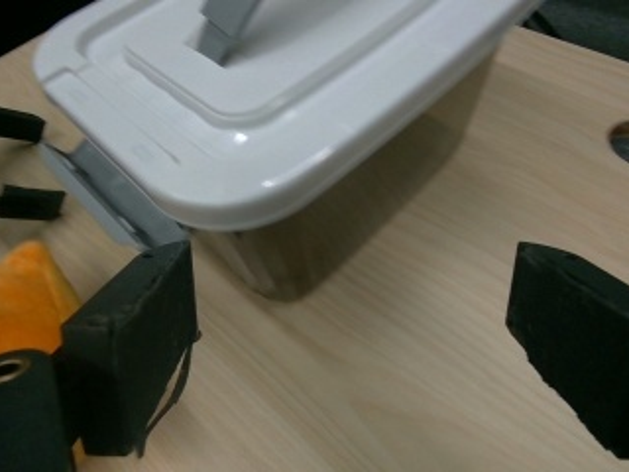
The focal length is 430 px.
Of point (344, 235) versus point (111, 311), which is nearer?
point (111, 311)

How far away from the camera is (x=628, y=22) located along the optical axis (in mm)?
1386

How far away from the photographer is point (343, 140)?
158mm

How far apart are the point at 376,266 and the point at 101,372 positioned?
22.0cm

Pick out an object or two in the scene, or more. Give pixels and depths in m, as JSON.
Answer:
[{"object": "grey side latch", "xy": [109, 191], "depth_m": 0.312}]

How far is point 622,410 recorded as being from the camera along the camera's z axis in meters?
0.068

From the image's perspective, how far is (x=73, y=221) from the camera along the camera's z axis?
1.040ft

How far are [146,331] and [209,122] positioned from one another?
116 millimetres

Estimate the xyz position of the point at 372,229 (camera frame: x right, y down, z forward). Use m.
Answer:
(0.038, -0.005, 0.281)

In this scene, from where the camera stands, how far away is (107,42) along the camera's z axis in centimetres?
21.7

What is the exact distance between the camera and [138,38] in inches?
8.14

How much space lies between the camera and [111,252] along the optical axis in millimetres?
298

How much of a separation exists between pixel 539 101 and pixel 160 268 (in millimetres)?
349

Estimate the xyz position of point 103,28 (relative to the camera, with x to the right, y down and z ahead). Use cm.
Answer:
(-11.0, -10.8, 22.1)

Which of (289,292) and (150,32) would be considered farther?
(289,292)

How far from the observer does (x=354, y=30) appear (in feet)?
0.621

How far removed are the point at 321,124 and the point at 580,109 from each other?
0.885 feet

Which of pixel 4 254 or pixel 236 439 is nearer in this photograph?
pixel 236 439
